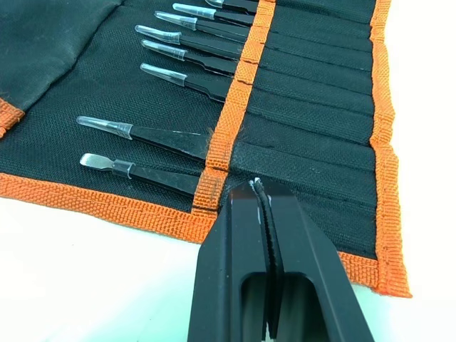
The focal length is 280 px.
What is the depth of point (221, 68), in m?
0.132
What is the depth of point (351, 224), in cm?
9.9
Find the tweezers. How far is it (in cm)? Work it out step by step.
Location: (230, 50)
Endpoints: (135, 26), (240, 53)
Apparent size = √((240 − 135)² + (53 − 26)²) = 108 px
True size ≈ 5.5 cm
Depth = focal length × true size ÷ apparent size = 280 × 5.5 ÷ 108 = 14.3 cm
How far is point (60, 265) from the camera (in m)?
0.093
